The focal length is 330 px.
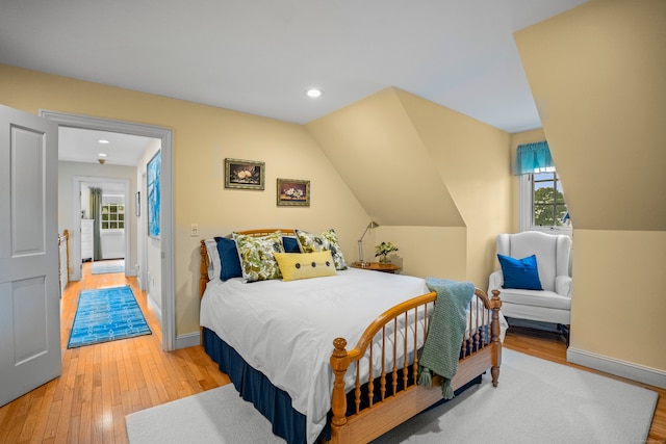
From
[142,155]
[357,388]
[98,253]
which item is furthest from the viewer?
[98,253]

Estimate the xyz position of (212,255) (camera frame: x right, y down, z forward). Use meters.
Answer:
(-1.19, 0.33, 3.28)

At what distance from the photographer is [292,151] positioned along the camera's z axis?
4016 millimetres

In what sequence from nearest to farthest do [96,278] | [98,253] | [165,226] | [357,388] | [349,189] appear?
[357,388] → [165,226] → [349,189] → [96,278] → [98,253]

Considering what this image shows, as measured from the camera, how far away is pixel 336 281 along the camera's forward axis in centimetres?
292

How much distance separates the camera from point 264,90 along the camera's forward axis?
3.03m

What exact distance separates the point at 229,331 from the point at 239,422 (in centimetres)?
61

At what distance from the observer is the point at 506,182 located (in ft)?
14.7

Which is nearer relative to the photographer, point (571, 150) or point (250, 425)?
point (250, 425)

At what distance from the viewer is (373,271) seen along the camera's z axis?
11.5ft

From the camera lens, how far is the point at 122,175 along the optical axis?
6863 millimetres

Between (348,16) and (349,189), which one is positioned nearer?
(348,16)

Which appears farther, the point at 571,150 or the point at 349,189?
the point at 349,189

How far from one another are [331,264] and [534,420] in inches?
76.0

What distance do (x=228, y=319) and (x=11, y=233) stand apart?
1610 mm

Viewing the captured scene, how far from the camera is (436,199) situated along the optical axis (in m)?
3.82

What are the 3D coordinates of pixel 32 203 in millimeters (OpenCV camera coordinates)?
(-2230, -139, 2455)

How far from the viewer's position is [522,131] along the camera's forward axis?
4340 mm

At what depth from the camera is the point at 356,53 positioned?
2.35m

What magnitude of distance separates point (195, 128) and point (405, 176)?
7.58 ft

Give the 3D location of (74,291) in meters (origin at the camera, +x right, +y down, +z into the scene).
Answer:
(-4.34, 1.17, 5.55)

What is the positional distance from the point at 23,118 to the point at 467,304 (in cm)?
336

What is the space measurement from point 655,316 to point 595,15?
2.31 m
